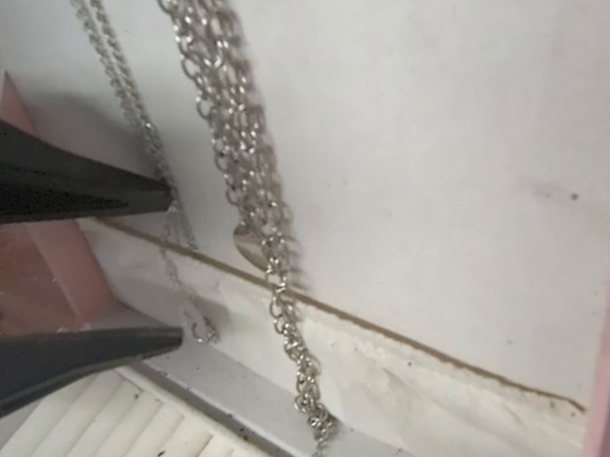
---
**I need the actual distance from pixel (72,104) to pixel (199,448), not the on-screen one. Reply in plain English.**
4.8 inches

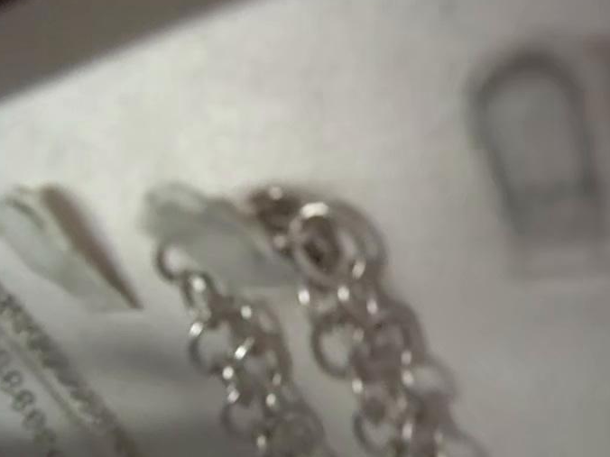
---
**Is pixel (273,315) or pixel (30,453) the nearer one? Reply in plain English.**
pixel (273,315)

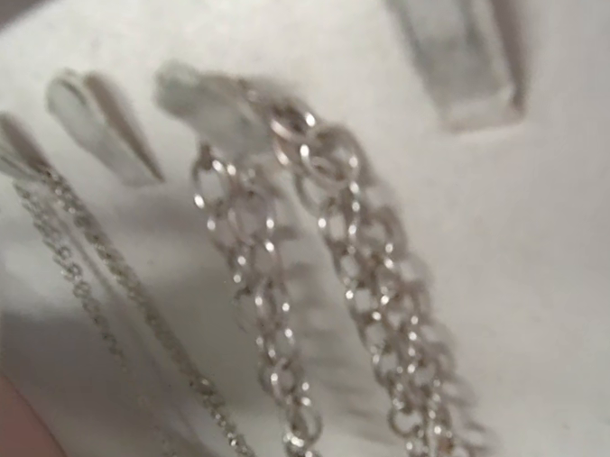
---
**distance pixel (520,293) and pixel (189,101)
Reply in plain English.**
2.0 inches

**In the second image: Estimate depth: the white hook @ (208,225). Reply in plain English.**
Estimated at 2.6 inches.

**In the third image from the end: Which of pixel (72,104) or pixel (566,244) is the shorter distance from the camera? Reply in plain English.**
Closer: pixel (566,244)

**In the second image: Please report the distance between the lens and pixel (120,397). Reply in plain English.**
It's 3.5 inches away.

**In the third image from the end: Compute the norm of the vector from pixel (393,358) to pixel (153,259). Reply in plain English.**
Around 4.1 inches.

